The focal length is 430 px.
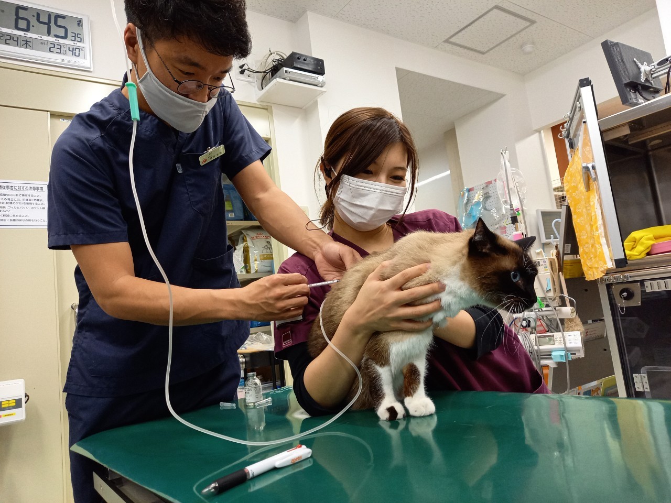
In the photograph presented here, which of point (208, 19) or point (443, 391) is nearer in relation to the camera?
point (208, 19)

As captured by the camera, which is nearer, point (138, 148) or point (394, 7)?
point (138, 148)

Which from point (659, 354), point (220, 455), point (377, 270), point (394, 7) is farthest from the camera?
point (394, 7)

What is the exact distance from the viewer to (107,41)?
9.89 ft

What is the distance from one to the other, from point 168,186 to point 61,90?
2.11 metres

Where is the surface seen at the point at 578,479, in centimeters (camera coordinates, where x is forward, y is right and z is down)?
(55, 31, 29)

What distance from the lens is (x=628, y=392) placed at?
2.31 meters

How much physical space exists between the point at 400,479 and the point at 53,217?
3.38 ft

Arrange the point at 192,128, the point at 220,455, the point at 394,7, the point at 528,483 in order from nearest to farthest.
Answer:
the point at 528,483, the point at 220,455, the point at 192,128, the point at 394,7

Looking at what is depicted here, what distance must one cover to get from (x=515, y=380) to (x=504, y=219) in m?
3.06

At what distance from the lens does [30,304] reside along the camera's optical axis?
248cm

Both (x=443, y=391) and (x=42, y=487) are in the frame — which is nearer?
(x=443, y=391)

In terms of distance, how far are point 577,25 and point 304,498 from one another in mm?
5323

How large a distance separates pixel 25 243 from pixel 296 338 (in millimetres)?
2146

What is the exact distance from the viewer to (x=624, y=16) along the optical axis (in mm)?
4359

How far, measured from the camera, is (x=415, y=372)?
42.4 inches

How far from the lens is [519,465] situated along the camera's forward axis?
0.62m

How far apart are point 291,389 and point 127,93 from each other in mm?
1165

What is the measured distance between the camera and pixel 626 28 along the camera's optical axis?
14.6 ft

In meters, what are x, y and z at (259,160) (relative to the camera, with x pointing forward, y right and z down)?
(1.54, -0.27, -0.32)

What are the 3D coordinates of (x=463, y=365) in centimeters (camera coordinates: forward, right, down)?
(132, 39, 35)

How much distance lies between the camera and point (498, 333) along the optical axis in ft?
4.06

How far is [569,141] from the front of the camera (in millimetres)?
2955
